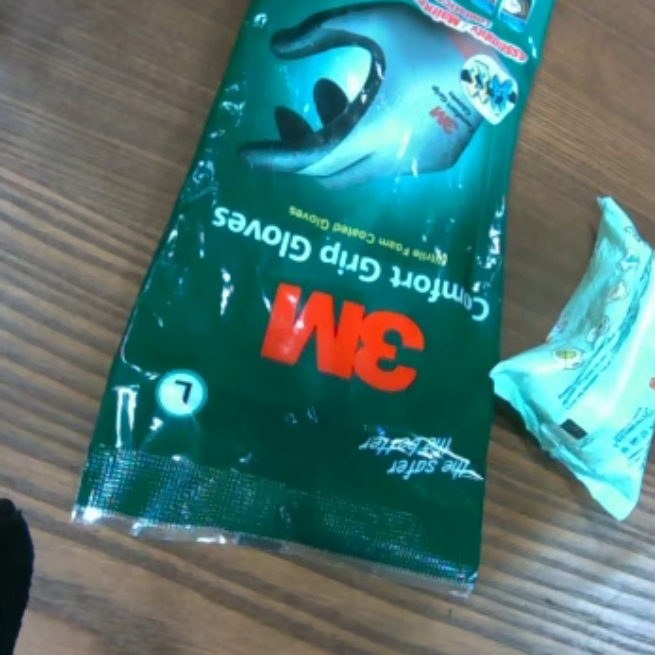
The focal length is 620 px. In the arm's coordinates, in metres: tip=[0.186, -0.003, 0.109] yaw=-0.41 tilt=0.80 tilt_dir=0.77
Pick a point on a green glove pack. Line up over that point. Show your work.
Green glove pack: at (291, 436)
Spot straight below the gripper: (237, 505)
Gap right in the picture: about 0.016 m
Gap up in the picture: about 0.022 m
Picture right, in the arm's axes = (cos(yaw), sin(yaw)) = (cos(-0.41), sin(-0.41)) = (0.917, -0.399)
Picture up, in the arm's axes = (-sin(yaw), cos(yaw)) = (0.399, 0.917)
Move = gap right * picture right + gap up * picture up = 0.016 * (0.917, -0.399) + 0.022 * (0.399, 0.917) = (0.023, 0.014) m
New position = tip + move = (0.186, -0.003) + (0.023, 0.014) = (0.209, 0.011) m
Distance to move = sqrt(0.023^2 + 0.014^2) = 0.027 m
Already lined up (within 0.02 m)? 0.027 >= 0.02, so no
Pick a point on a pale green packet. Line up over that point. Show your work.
Pale green packet: at (582, 384)
Spot straight below the gripper: (237, 505)
Gap right in the picture: about 0.130 m
Gap up in the picture: about 0.047 m
Picture right, in the arm's axes = (cos(yaw), sin(yaw)) = (cos(-0.41), sin(-0.41)) = (0.917, -0.399)
Picture up, in the arm's axes = (-sin(yaw), cos(yaw)) = (0.399, 0.917)
Move = gap right * picture right + gap up * picture up = 0.130 * (0.917, -0.399) + 0.047 * (0.399, 0.917) = (0.138, -0.009) m
New position = tip + move = (0.186, -0.003) + (0.138, -0.009) = (0.324, -0.012) m
Distance to move = sqrt(0.138^2 + (-0.009)^2) = 0.138 m
Already lined up (within 0.02 m)? 0.138 >= 0.02, so no
